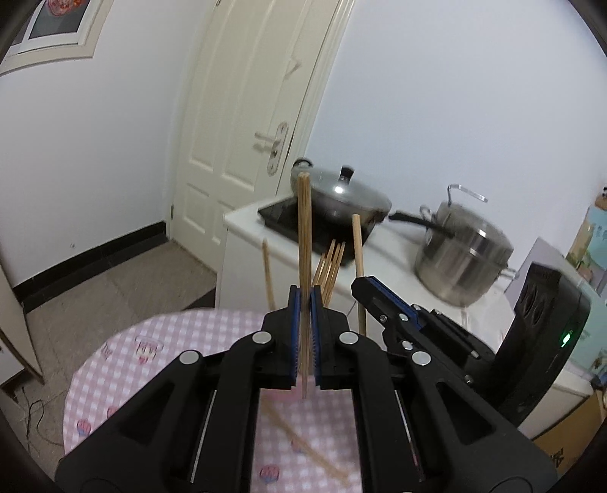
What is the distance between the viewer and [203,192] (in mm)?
1313

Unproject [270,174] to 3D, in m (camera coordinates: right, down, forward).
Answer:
(-0.163, -0.279, 1.066)

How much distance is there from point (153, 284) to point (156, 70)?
4.294 ft

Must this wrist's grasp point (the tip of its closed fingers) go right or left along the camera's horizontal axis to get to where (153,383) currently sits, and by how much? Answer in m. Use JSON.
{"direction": "left", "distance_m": 0.046}

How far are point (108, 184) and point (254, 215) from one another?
1138 millimetres

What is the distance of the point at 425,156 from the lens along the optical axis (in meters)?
0.760

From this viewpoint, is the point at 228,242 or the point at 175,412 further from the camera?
the point at 228,242

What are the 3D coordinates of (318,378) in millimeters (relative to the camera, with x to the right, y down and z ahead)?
(4, 48, 67)

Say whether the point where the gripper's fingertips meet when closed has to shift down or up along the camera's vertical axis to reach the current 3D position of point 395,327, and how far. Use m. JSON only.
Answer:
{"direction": "down", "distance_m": 0.021}

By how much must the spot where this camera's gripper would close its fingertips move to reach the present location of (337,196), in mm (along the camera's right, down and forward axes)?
(80, -126, 432)

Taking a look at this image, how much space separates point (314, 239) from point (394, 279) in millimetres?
243

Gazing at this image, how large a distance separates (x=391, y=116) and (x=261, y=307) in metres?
0.802

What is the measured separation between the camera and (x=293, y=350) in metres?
0.076

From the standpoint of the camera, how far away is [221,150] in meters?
1.161

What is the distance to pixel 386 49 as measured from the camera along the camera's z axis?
66.9 centimetres

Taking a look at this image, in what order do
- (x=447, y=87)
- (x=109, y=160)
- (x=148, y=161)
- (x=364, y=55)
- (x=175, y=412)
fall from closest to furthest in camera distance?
(x=175, y=412)
(x=447, y=87)
(x=364, y=55)
(x=109, y=160)
(x=148, y=161)

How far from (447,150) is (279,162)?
716mm

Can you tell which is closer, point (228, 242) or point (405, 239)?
point (228, 242)

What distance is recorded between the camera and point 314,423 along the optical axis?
273mm

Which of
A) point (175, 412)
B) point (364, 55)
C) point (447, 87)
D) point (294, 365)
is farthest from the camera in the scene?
point (364, 55)

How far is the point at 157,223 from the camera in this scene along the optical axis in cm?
153.1

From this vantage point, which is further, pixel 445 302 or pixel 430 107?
pixel 430 107

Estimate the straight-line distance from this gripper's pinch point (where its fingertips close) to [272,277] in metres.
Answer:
0.461

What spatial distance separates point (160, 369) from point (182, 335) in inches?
3.14

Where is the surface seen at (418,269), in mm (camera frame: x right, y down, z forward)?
(330, 103, 626)

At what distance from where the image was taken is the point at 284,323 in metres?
0.089

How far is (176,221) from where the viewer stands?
1531mm
